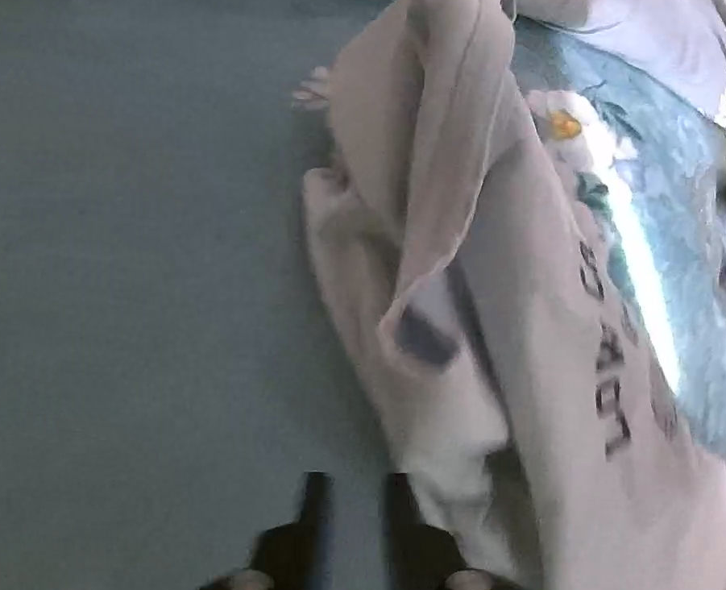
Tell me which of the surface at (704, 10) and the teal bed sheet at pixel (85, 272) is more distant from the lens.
My answer is the surface at (704, 10).
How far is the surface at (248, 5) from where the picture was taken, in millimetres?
About 206 mm from the camera.
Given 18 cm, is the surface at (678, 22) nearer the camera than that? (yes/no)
No
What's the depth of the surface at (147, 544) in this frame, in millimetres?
139 mm from the camera.
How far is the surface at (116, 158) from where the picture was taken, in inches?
Maybe 6.6 in.
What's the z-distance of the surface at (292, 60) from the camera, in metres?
Roughly 0.207 m.
